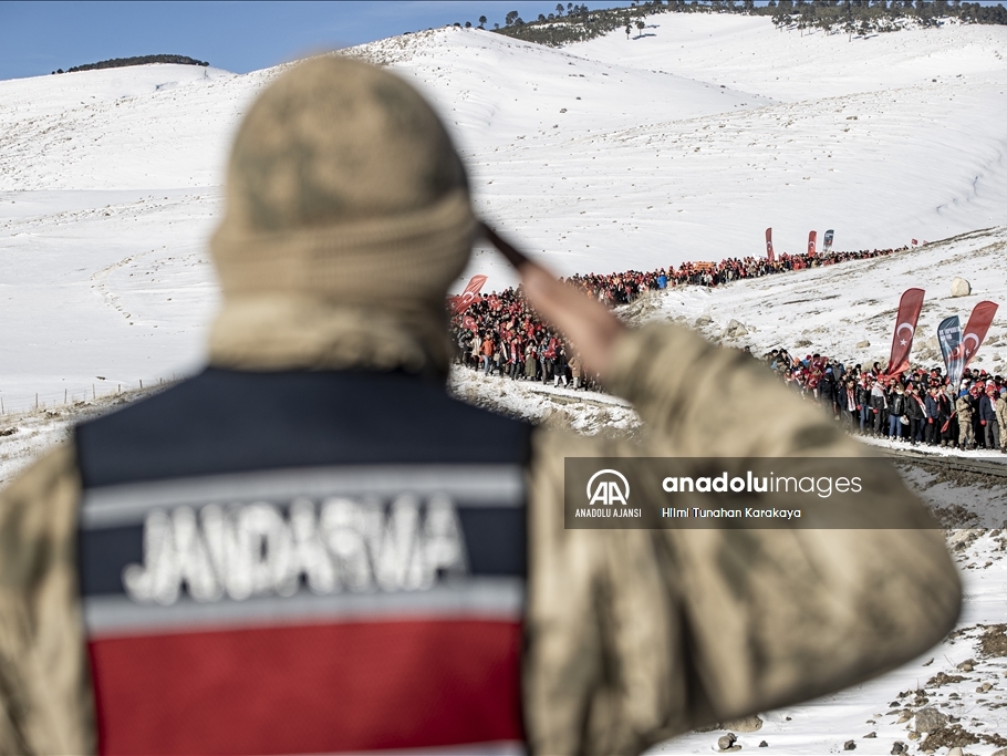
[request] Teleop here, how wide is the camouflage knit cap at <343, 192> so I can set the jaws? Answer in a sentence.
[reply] The camouflage knit cap at <343, 192> measures 0.19 m across.
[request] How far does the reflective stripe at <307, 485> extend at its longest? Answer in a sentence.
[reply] At its longest, the reflective stripe at <307, 485> measures roughly 0.34 m.
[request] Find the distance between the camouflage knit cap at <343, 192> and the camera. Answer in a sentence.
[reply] As far as I can tell, the camouflage knit cap at <343, 192> is 1.35 m from the camera.
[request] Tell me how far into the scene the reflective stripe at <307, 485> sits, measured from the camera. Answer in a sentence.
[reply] The distance from the camera to the reflective stripe at <307, 485> is 1.31 m.
